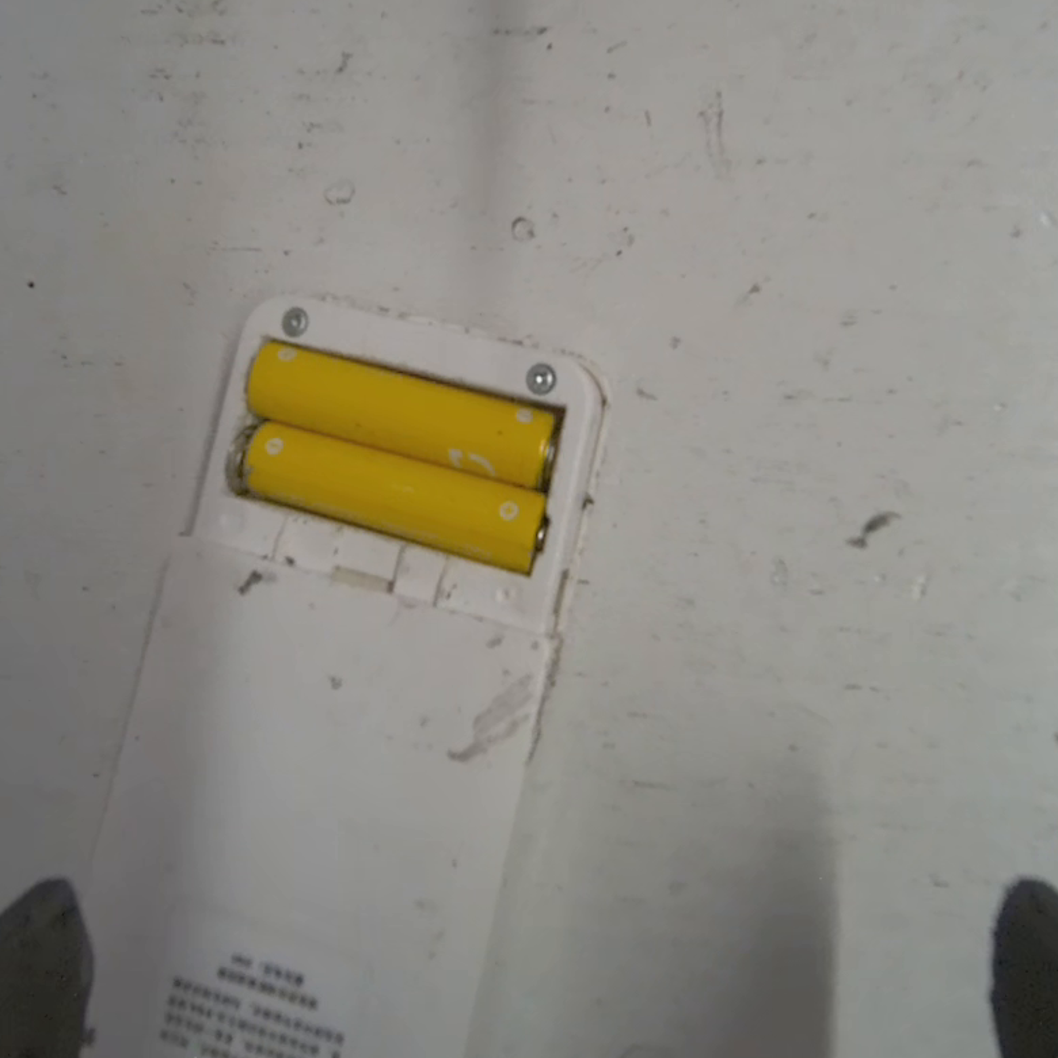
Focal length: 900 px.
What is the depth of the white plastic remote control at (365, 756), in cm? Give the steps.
Actual span ≈ 6.2 cm
Edge pixels: (130, 702), (522, 793)
Apparent span = √((522 − 130)² + (793 − 702)²) = 402 px
Distance = focal length × actual span ÷ apparent span = 900 × 6.2 ÷ 402 = 13.9 cm
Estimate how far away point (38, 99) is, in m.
0.16
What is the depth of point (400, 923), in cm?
13.1
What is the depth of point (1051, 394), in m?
0.12
